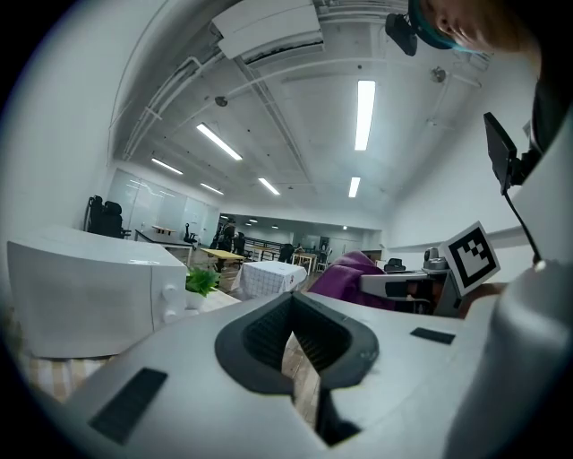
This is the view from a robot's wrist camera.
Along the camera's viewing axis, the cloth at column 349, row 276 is 0.18 m out.
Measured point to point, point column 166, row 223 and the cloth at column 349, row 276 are 6.30 m apart.
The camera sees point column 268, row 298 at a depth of 0.10 m.
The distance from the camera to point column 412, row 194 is 2.85 m.
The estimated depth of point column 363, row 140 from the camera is 1.73 m.
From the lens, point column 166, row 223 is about 4.20 m away.
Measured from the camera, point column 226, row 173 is 5.23 m away.
